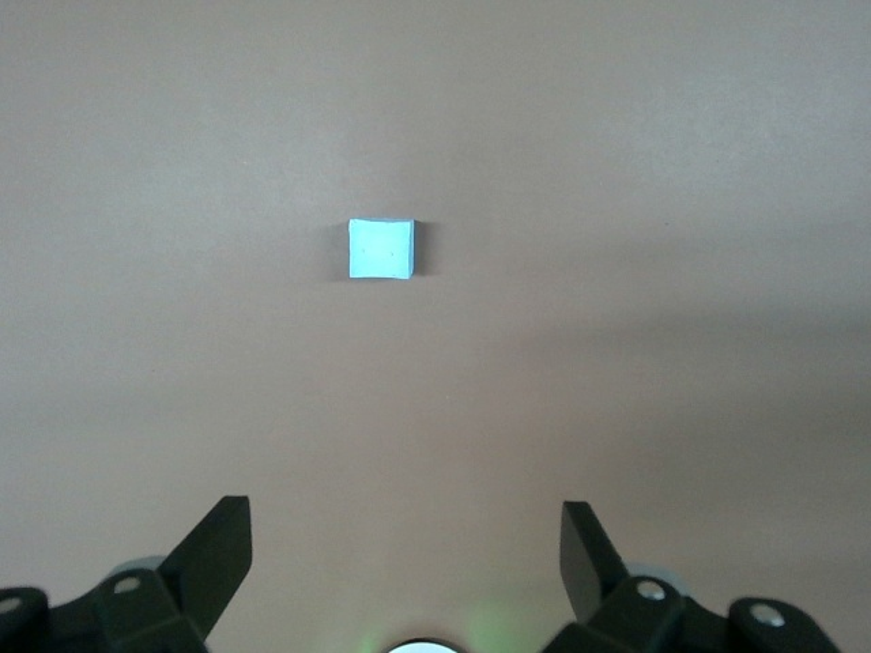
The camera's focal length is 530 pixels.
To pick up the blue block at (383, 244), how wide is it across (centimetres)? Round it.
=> 6 cm
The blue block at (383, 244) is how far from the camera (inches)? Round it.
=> 21 in
